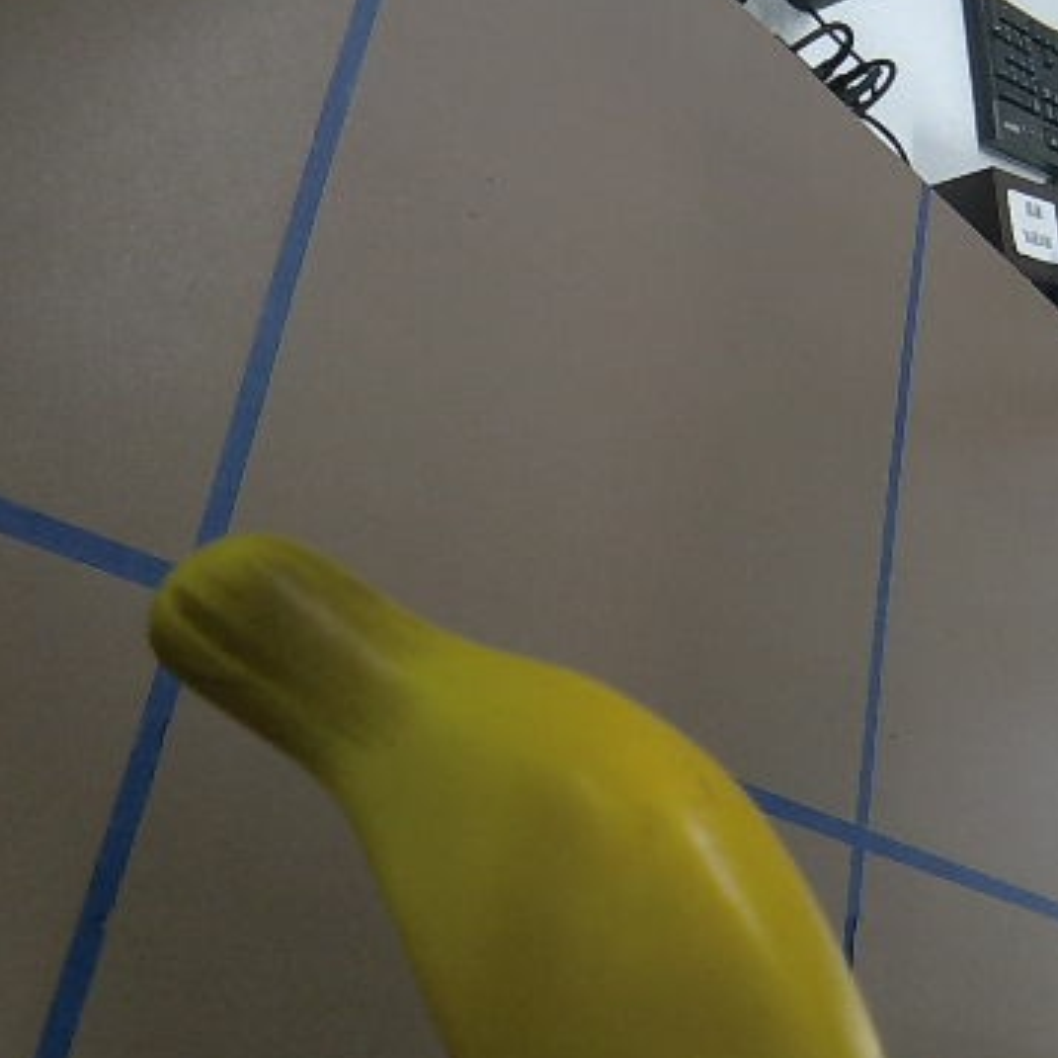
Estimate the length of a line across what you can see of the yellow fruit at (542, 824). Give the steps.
Real size ≈ 3.1 cm
Edge pixels: (401, 924), (676, 732)
Apparent size = √((676 - 401)² + (924 - 732)²) = 335 px
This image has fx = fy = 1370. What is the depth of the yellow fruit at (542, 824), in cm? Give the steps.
Distance from the camera = focal length · real size / apparent size = 1370 · 3.1 / 335 = 12.7 cm
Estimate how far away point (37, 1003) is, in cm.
39.2
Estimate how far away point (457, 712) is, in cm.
13.4
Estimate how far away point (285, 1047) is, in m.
0.447
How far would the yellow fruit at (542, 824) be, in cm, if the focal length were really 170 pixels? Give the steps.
Distance from the camera = focal length · real size / apparent size = 170 · 3.1 / 335 = 1.6 cm
